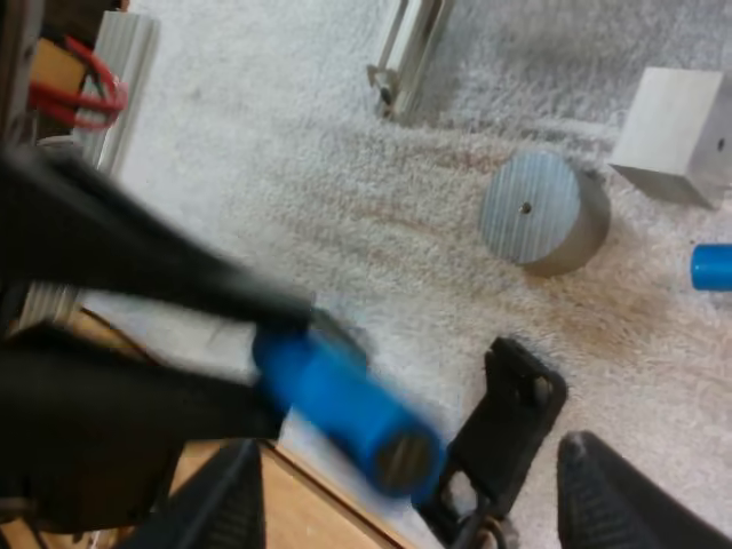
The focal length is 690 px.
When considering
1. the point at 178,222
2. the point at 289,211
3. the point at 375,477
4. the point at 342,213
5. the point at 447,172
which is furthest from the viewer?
the point at 178,222

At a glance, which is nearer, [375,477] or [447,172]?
[375,477]

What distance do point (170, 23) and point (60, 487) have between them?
383mm

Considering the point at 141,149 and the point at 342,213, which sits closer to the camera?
the point at 342,213

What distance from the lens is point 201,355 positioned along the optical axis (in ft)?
1.642

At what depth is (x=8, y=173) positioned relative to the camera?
13.3 cm

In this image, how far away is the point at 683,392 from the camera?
274 millimetres

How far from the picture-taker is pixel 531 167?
0.304 m

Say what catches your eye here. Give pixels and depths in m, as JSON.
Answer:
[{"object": "round grey metal disc", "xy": [539, 211], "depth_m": 0.298}]

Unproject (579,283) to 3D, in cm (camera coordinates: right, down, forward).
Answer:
(9.1, -0.1, 31.1)

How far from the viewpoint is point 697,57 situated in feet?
0.949

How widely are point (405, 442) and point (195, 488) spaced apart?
0.144 feet

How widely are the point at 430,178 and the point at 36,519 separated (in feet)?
1.102

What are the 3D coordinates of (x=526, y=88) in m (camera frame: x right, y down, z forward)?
(0.074, -0.097, 0.344)

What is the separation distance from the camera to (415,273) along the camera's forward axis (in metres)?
0.375

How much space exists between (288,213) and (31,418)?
323mm

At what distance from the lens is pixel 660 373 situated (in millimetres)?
281

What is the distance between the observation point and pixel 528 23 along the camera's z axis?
0.349 meters
